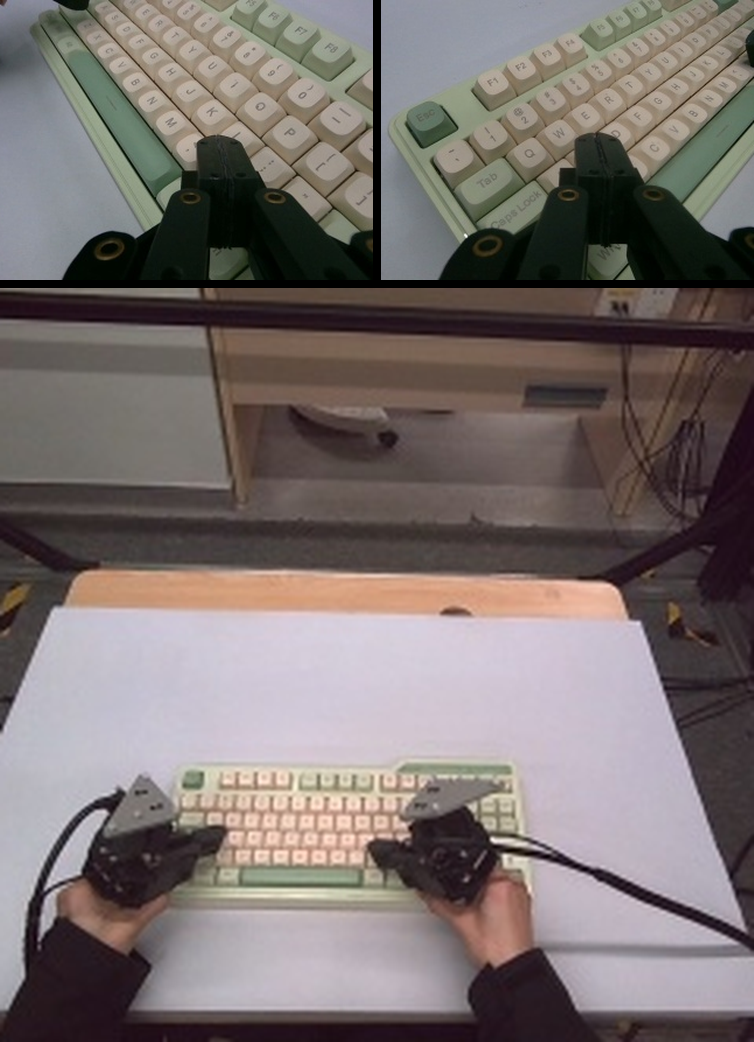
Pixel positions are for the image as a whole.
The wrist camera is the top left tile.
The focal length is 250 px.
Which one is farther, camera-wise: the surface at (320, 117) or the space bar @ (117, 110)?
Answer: The space bar @ (117, 110)
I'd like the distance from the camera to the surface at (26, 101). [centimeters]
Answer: 20.1 cm
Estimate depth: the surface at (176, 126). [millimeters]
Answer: 126 mm
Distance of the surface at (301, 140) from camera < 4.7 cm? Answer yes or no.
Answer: No
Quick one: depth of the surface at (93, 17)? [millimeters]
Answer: 197 mm
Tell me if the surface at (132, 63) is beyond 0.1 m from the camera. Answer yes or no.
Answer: Yes
